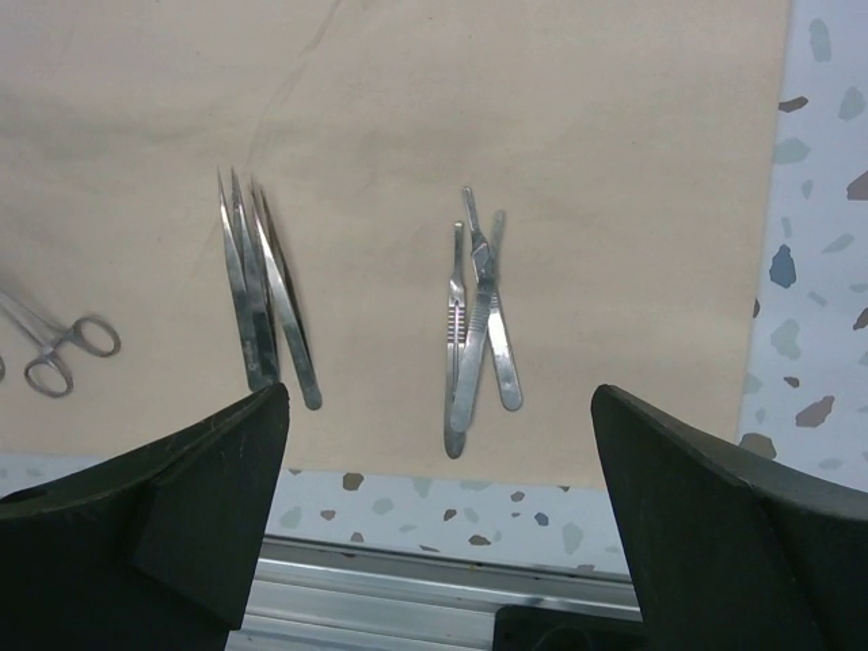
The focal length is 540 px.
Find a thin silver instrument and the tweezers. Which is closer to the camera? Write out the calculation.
Thin silver instrument: pixel (49, 335), depth ~ 33.6 cm
Tweezers: pixel (261, 284), depth ~ 30.3 cm
Depths: 30.3 < 33.6
Answer: tweezers
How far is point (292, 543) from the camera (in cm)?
35.2
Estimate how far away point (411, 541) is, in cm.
33.8
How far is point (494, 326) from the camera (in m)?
0.293
